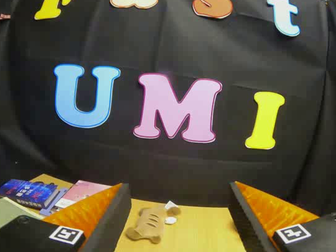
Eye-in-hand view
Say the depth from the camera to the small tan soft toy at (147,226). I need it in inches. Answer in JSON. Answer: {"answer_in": 23.1}
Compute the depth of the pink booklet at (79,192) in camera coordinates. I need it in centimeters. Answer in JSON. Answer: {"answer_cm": 68.0}
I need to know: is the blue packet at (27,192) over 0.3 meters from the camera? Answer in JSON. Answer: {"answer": true}
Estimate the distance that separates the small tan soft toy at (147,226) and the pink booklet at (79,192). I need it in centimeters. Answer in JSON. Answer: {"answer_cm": 29.0}
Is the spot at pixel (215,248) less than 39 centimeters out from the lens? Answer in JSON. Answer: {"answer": false}
